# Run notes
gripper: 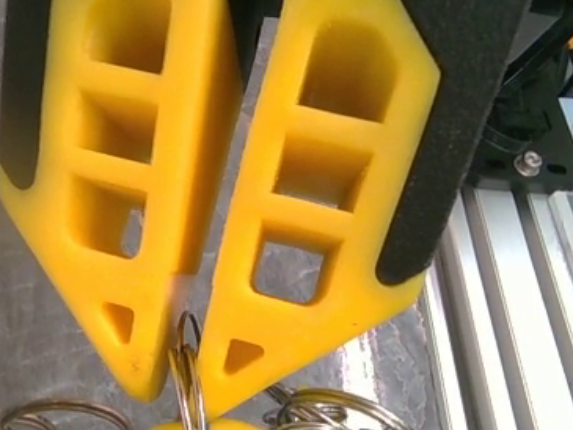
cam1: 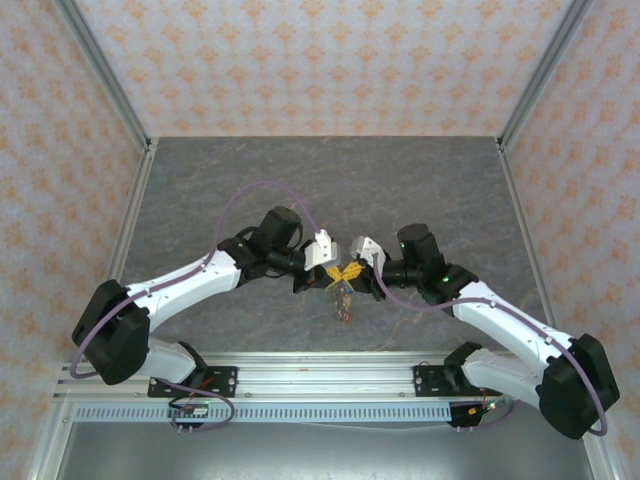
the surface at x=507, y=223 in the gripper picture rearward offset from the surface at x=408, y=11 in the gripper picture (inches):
11
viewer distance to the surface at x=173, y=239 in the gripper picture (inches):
3
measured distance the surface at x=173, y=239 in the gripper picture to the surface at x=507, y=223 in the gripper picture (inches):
11
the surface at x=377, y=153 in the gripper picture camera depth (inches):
3
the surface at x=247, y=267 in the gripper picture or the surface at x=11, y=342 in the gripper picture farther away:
surface at x=11, y=342 in the gripper picture
